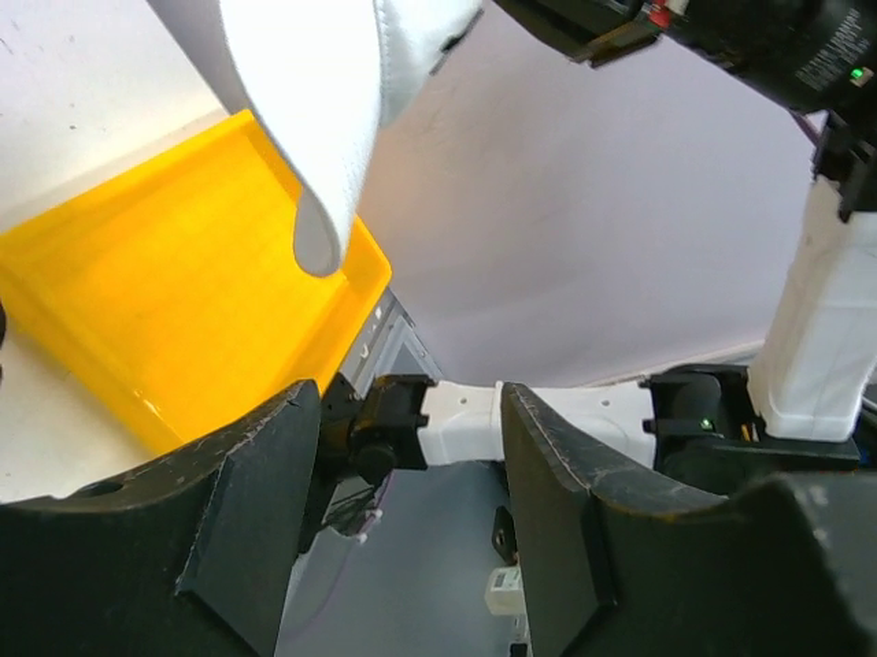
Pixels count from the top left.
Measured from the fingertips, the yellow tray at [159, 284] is 39.9 centimeters away.
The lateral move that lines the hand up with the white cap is 2.9 centimeters to the left.
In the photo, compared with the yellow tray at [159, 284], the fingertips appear lower.
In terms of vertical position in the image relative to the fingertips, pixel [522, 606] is further down.
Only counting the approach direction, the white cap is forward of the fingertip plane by 10.4 centimeters.
